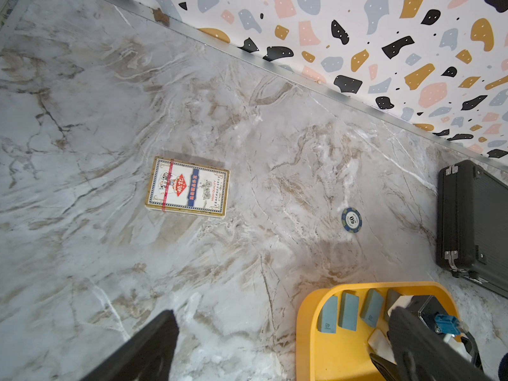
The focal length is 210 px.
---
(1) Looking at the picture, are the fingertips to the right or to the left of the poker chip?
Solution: left
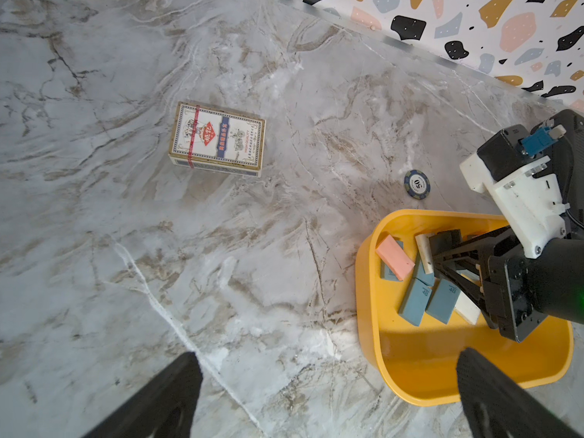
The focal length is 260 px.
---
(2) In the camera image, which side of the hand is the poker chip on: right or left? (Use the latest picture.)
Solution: right
